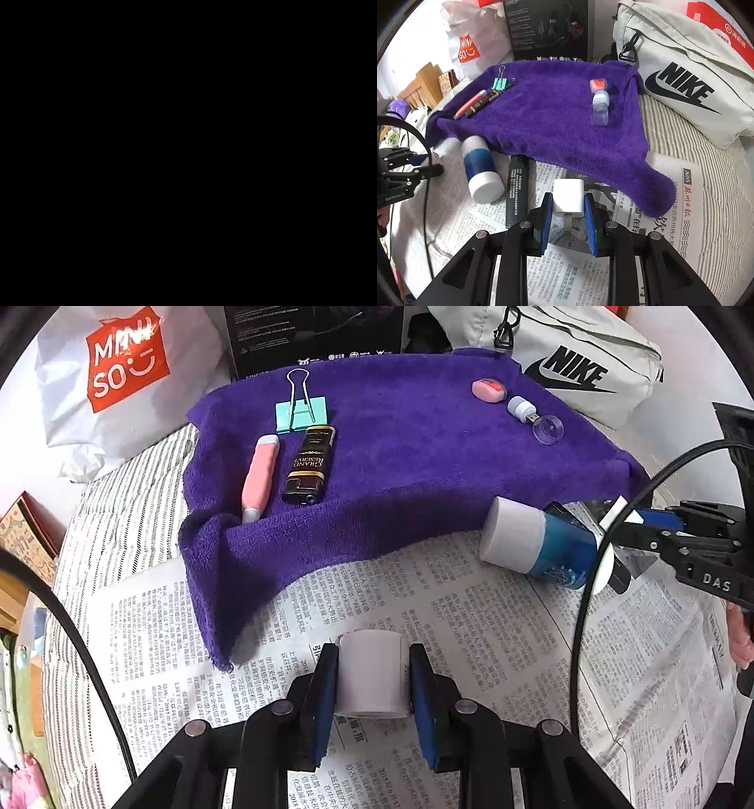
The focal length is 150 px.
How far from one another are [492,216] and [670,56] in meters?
0.322

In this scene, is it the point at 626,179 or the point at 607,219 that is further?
the point at 626,179

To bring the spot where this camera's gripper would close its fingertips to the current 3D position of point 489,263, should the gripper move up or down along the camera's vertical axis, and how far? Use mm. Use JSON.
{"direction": "down", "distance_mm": 17}

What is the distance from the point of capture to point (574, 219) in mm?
125

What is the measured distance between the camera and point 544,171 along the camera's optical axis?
0.153m

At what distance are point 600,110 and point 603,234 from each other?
134 mm

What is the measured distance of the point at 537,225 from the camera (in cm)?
7.7

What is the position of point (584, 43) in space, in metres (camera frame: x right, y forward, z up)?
(0.038, 0.250, 0.270)

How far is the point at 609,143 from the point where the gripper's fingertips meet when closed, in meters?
0.080

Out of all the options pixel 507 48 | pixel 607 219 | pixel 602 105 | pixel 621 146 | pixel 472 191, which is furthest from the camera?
pixel 507 48

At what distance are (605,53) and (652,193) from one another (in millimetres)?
400

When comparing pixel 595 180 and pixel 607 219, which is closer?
pixel 607 219

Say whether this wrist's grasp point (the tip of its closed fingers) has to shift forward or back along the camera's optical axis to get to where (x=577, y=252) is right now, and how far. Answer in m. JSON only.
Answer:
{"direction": "back", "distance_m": 0.021}

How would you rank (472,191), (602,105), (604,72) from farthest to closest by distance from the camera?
(604,72)
(602,105)
(472,191)

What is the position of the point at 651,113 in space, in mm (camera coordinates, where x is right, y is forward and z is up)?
(136, 201, 78)

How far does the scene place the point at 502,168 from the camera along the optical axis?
15.8 cm

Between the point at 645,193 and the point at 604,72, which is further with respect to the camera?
the point at 604,72

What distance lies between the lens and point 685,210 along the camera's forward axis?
113 millimetres

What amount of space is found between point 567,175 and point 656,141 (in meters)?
0.128

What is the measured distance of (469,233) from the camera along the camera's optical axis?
0.114m

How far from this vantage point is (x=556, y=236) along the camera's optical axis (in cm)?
11.7

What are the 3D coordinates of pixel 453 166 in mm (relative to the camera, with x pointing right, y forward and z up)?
(-169, 164, -8)

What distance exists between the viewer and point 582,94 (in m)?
0.219

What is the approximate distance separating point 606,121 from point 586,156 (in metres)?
0.068

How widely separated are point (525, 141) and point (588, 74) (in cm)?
19.5

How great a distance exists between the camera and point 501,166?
0.159 metres

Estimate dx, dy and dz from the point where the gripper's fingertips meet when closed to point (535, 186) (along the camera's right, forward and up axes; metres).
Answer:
(-0.035, 0.015, 0.009)
